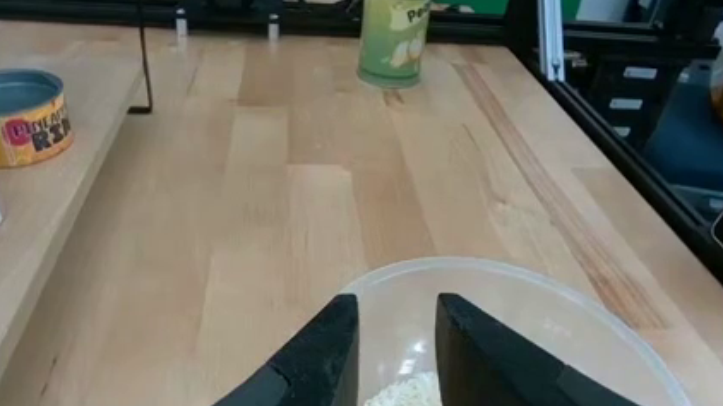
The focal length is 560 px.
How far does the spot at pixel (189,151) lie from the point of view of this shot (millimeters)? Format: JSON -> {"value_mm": 429}
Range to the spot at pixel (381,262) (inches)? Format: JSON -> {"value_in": 13.5}
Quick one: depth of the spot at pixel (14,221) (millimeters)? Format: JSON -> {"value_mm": 270}
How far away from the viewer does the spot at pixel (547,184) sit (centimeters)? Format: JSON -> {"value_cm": 44.8}
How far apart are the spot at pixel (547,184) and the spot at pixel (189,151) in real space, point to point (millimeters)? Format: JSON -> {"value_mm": 284}
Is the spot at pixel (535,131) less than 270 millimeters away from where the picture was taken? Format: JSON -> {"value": false}
